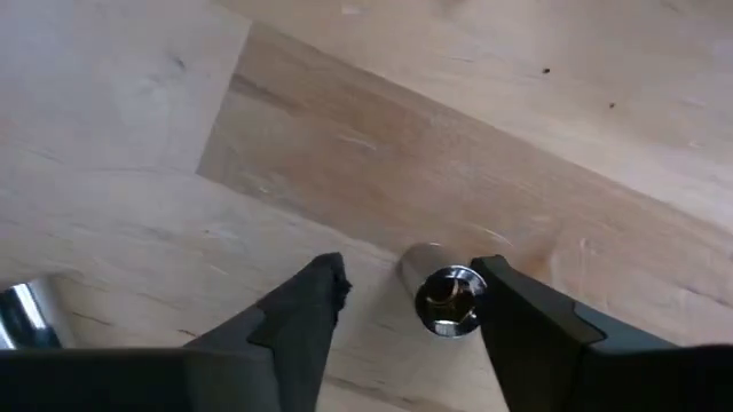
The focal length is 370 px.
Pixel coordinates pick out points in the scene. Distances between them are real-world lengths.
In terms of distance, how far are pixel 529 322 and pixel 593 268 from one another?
2.15 inches

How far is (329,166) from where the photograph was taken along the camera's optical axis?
104mm

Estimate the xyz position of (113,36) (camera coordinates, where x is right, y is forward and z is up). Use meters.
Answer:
(-0.068, 0.096, 0.045)

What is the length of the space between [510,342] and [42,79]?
13.4 cm

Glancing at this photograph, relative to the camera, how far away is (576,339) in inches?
2.38

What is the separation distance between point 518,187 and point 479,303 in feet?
0.124

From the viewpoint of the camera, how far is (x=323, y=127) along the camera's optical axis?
10.3 cm

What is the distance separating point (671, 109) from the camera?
110mm

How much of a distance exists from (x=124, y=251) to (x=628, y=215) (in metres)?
0.148

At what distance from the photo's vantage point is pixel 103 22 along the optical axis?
0.096 metres

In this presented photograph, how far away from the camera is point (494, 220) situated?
11.0cm

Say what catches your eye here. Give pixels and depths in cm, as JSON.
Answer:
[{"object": "small shiny metal socket", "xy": [448, 301], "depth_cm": 8.4}]

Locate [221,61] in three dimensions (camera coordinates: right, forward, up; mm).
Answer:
(-41, 99, 39)

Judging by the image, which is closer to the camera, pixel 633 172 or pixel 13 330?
pixel 13 330

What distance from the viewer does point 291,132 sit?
103mm

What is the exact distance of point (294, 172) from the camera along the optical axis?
104mm
